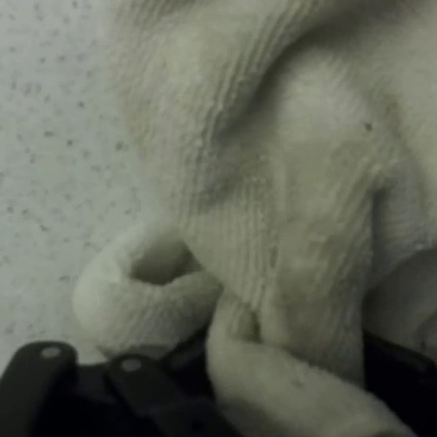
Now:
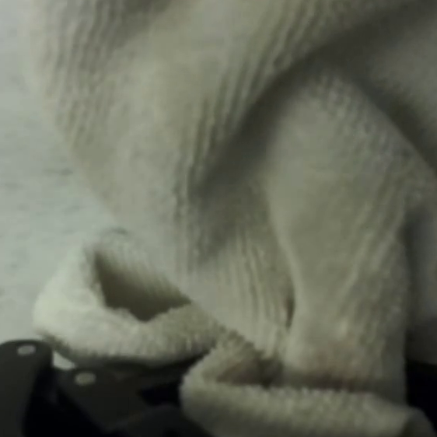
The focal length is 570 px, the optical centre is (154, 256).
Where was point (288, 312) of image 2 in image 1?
moved
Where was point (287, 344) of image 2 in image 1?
moved
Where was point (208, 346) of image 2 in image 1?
moved
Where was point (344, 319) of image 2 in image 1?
moved
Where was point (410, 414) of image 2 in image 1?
on the gripper
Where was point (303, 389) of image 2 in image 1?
on the gripper
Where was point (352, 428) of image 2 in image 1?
on the gripper
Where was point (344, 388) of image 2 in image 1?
on the gripper
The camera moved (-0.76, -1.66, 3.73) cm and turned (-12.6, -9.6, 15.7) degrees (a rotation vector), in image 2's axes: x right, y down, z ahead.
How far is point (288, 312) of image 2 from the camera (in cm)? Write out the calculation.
Match in image 1: it moved, so can't triangulate
Estimated depth ≈ 11.5 cm
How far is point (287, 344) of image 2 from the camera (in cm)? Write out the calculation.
Match in image 1: it moved, so can't triangulate
Estimated depth ≈ 11.6 cm
